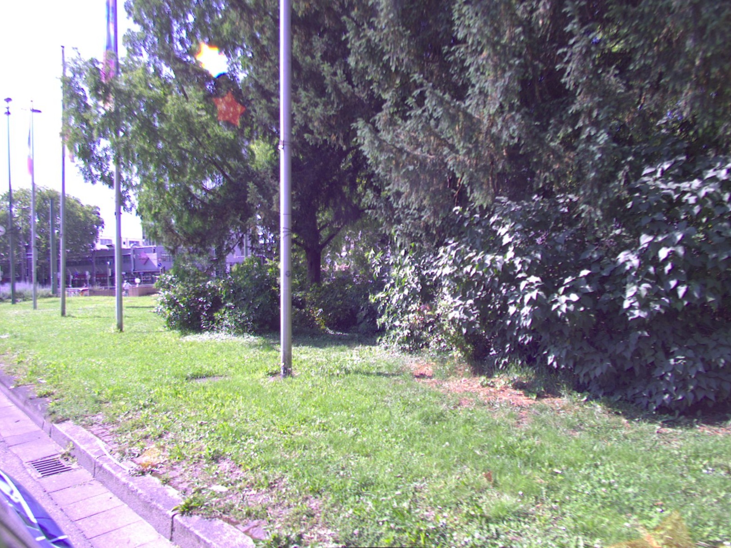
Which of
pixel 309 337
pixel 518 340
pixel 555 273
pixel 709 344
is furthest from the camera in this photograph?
pixel 309 337

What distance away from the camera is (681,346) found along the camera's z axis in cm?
369

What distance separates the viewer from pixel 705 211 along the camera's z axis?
3721 mm

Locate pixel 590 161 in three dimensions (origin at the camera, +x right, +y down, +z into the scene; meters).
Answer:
(2.14, -1.04, 4.26)

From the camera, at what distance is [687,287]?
352cm

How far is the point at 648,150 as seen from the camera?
398 cm

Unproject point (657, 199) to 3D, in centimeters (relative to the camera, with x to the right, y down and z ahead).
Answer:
(246, -61, 374)

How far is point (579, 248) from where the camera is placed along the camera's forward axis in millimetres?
4176

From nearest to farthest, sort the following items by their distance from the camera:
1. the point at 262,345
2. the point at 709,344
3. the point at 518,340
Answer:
the point at 709,344
the point at 518,340
the point at 262,345

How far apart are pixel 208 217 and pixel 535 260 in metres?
7.89

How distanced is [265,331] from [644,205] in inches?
333

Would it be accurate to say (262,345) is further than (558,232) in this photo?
Yes

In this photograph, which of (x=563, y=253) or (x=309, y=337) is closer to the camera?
(x=563, y=253)

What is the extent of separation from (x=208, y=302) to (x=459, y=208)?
860cm

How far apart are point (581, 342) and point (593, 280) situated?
0.56m

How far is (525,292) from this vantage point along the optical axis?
427cm

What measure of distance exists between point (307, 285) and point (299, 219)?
6033 mm

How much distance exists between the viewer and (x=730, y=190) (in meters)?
3.46

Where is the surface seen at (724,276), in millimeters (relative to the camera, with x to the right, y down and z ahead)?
(2873, 19, 3544)

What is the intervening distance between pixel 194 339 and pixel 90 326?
23.1 feet

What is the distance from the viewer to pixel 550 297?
12.8 feet

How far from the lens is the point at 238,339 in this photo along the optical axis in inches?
401

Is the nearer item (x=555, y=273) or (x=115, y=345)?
(x=555, y=273)
